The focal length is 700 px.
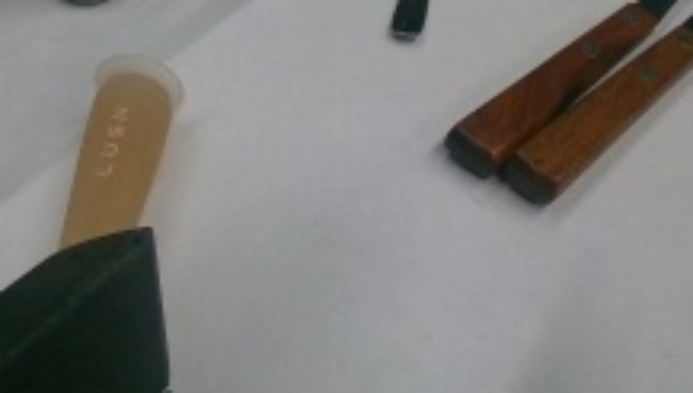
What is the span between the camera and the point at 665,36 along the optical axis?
21.6 cm

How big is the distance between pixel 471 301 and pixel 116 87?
99 millimetres

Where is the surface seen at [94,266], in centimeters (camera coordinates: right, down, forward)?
(-2.6, 0.7, 7.6)

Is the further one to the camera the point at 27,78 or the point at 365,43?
the point at 365,43

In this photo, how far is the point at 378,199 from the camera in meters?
0.178

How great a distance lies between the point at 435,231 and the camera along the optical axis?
17.3cm

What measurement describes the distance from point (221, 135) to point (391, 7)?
7.8 cm

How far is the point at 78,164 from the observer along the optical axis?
0.531 ft

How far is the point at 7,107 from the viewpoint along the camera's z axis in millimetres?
190

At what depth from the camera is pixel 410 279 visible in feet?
0.536

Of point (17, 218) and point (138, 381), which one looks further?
point (17, 218)

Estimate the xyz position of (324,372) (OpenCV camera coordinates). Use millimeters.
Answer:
(-4, 37, 148)

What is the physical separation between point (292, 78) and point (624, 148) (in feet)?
0.325

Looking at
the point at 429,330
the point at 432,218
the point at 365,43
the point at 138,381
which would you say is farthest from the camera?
the point at 365,43

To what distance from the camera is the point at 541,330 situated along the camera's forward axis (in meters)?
0.157

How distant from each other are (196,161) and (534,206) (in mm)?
88

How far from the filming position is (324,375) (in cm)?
14.7
